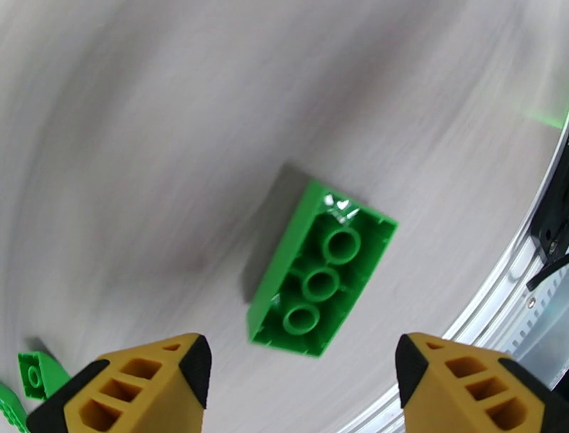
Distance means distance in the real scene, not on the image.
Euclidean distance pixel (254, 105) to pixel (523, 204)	16.5 cm.
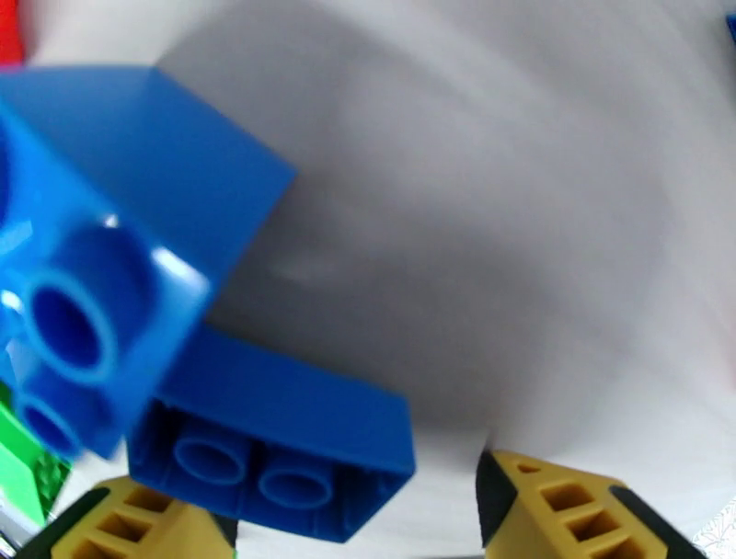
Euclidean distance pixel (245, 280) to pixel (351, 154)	2.8 cm.
